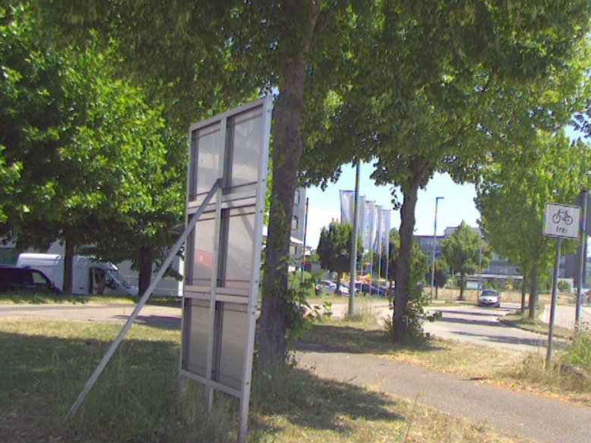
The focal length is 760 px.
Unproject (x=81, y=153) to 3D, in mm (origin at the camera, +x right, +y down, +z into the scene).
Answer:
(-5059, -1543, 17762)

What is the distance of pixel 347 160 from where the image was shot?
14.8 m

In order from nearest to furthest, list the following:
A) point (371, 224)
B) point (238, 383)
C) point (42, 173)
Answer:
point (238, 383) → point (42, 173) → point (371, 224)

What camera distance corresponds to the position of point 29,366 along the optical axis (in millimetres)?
8089

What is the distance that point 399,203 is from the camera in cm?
1533

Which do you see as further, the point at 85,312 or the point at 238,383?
the point at 85,312

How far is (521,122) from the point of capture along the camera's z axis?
46.9 feet

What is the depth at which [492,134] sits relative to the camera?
663 inches

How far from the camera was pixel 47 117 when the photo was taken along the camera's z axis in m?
18.0

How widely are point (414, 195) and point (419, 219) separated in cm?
46

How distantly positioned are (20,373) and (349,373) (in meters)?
4.37

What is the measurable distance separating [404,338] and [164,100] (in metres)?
6.87

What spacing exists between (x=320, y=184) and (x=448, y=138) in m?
2.91

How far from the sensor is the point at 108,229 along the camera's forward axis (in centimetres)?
2155

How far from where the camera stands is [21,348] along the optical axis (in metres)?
9.34

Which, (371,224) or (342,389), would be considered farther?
(371,224)

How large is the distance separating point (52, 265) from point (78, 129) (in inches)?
619

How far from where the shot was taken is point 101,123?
66.0 ft

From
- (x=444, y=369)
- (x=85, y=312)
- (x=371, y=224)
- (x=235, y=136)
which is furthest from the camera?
(x=371, y=224)

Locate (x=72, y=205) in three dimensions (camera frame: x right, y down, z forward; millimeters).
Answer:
(-5903, -410, 19771)

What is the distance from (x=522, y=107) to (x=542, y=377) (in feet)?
23.9

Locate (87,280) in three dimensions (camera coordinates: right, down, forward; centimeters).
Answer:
(-892, 242, 3185)

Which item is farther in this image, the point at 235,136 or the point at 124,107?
the point at 124,107
